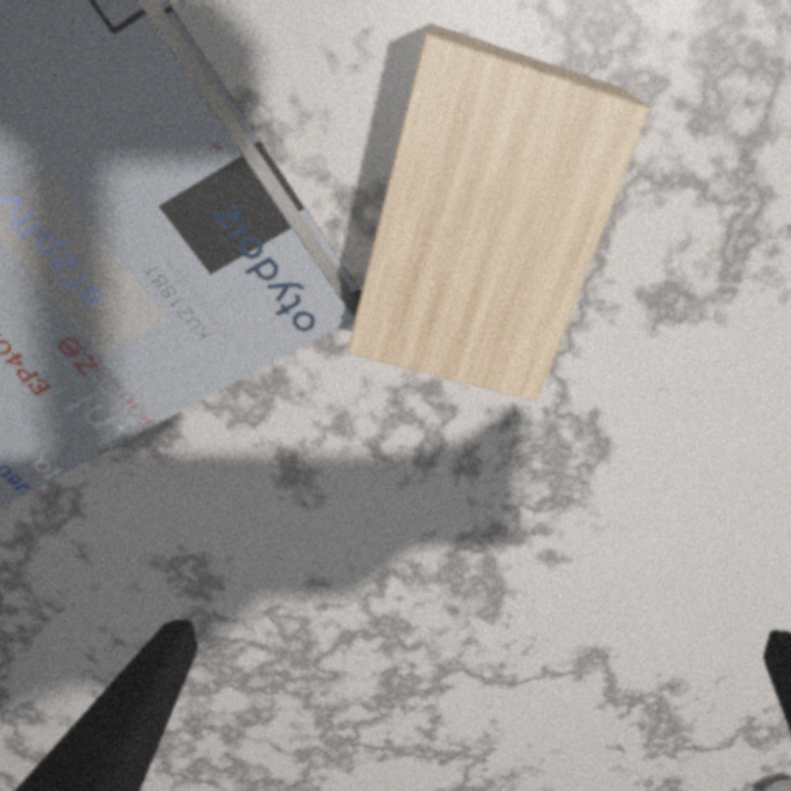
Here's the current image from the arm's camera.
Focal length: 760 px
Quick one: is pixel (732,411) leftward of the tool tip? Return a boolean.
False
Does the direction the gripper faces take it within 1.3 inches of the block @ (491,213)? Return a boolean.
False
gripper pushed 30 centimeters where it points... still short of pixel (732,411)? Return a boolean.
False
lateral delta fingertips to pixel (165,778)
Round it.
Left 5 inches.
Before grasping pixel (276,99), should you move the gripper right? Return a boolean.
False
